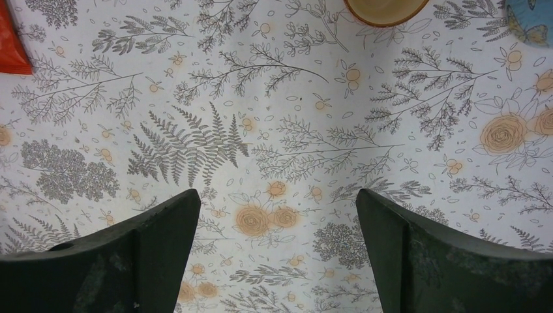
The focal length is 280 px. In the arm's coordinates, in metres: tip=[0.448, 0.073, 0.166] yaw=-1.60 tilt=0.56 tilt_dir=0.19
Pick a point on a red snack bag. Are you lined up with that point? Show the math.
Red snack bag: pixel (14, 60)
Where the gripper would land: (299, 129)
Error right in the image ≈ -0.302 m
Error up in the image ≈ 0.072 m
Image right, in the arm's axes = (cos(yaw), sin(yaw)) = (cos(-1.60), sin(-1.60)) = (-0.029, -1.000)
Image up, in the arm's axes = (-sin(yaw), cos(yaw)) = (1.000, -0.029)
Move = error right * image right + error up * image up = -0.302 * (-0.029, -1.000) + 0.072 * (1.000, -0.029) = (0.081, 0.300) m
New position = tip + move = (0.448, 0.073) + (0.081, 0.300) = (0.529, 0.373) m
Length of the move = sqrt(0.081^2 + 0.300^2) = 0.311 m
Lined up (within 0.02 m)? 0.311 >= 0.02, so no
